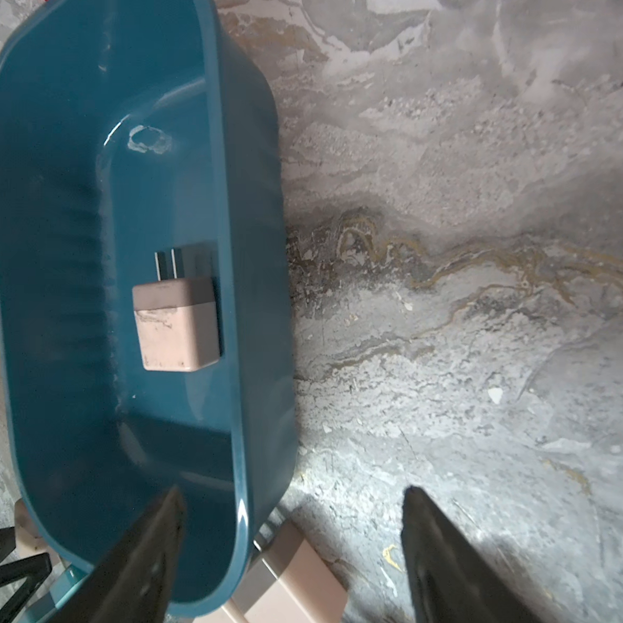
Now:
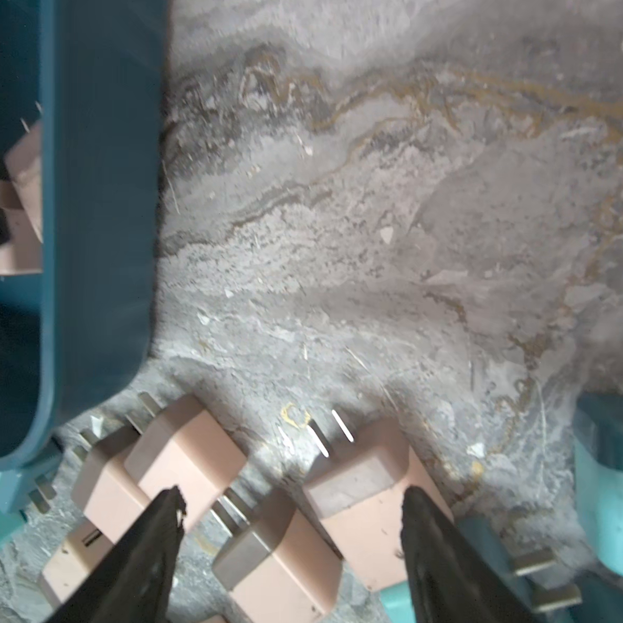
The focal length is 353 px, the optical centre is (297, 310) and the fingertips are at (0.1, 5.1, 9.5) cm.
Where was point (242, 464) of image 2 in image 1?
[344, 602]
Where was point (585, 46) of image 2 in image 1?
out of view
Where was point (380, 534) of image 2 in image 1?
out of view
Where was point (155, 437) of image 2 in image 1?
[262, 573]
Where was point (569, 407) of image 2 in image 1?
out of view
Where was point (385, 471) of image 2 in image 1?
out of view
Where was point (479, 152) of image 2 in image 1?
[598, 327]
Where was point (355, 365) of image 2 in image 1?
[463, 518]
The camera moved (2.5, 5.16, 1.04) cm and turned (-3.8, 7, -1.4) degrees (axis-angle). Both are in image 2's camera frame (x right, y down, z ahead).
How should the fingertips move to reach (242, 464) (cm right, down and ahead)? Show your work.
In image 1: (344, 602)
Lens distortion: small, but non-square pixels can throw off triangulation
Depth ≈ 17.0 cm
Right of the camera ≈ -2.6 cm
Down from the camera ≈ 6.9 cm
Offset = (right, down, depth) - fingertips = (-2.6, 6.9, 17.0) - (0.1, 5.1, 9.5) = (-2.7, 1.8, 7.5) cm
Between the fingers? no
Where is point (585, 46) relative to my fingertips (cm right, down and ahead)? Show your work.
In image 1: out of view, so can't triangulate
Depth ≈ 11.2 cm
Right of the camera ≈ 9.2 cm
Down from the camera ≈ -7.8 cm
Offset = (right, down, depth) - fingertips = (9.2, -7.8, 11.2) - (0.1, 5.1, 9.5) = (9.1, -12.9, 1.7) cm
Between the fingers? no
